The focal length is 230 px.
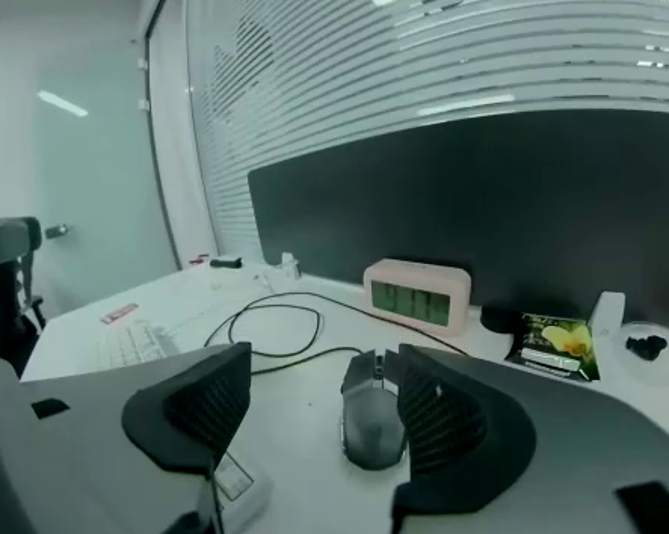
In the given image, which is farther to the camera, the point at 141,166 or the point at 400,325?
the point at 141,166

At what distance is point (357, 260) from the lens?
382 millimetres

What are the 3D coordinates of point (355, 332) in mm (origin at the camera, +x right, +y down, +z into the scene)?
(29, 89, 307)

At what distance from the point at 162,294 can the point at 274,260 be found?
0.992ft

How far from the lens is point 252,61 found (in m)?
0.42

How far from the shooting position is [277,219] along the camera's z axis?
0.47 metres

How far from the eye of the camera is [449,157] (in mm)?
237

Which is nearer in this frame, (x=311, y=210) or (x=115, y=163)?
(x=311, y=210)

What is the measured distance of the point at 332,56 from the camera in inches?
12.52

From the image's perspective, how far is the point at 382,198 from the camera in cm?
31.1

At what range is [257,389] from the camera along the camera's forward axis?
229 millimetres

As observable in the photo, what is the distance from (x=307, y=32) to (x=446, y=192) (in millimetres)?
432

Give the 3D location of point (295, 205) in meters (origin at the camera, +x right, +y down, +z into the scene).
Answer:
(-0.075, -0.118, 0.423)

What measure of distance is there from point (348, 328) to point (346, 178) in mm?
222

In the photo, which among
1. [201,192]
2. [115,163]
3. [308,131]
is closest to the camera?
[308,131]

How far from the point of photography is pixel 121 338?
0.30 meters

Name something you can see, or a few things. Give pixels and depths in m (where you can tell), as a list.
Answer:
- keyboard [135, 338]
- small clock [417, 291]: 0.275 m
- mouse [370, 423]

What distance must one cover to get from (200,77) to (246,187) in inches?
19.33
